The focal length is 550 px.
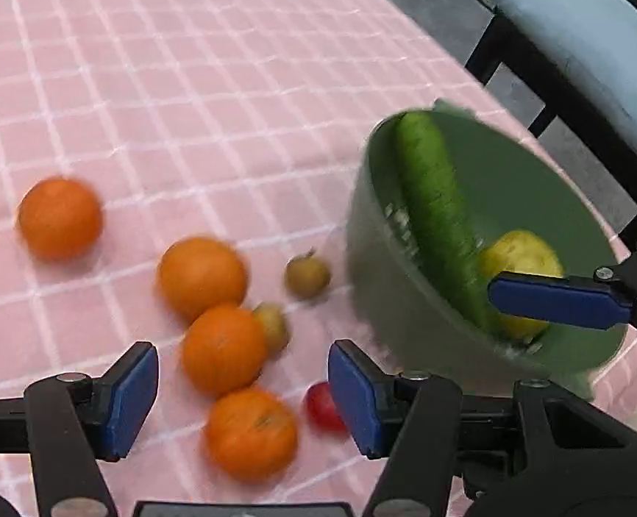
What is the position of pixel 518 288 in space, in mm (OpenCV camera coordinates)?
(79, 12, 206)

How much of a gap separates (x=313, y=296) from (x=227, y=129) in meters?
0.148

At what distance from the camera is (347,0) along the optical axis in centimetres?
61.7

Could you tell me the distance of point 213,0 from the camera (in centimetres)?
50.5

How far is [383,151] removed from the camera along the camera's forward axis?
326 millimetres

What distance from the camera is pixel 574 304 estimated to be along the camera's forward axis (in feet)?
0.621

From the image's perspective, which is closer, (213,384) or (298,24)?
(213,384)

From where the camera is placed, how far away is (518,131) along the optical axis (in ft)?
1.857

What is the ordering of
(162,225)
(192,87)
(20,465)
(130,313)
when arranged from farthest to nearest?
(192,87)
(162,225)
(130,313)
(20,465)

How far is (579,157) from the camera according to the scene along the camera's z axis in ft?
5.248

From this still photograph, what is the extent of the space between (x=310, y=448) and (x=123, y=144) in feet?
0.729

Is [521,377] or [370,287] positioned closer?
[521,377]

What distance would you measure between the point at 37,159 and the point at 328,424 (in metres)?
0.231

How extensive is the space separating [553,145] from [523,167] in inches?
52.70

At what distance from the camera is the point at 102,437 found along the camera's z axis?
0.325 feet

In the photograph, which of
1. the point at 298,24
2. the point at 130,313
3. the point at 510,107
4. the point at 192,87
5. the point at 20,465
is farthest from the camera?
the point at 510,107

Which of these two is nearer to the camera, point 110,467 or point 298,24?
point 110,467

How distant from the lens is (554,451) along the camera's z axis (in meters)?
0.073

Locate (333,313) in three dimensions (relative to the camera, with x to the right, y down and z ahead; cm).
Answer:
(0.9, 3.2, 32.2)

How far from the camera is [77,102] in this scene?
0.347 metres

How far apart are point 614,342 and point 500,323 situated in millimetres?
72

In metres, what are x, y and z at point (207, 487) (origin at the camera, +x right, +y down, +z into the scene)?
(-0.048, 0.105, 0.233)

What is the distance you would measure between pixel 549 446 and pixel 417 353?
19.7 centimetres
